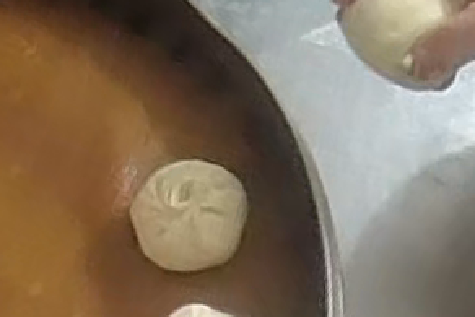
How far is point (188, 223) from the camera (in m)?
0.49
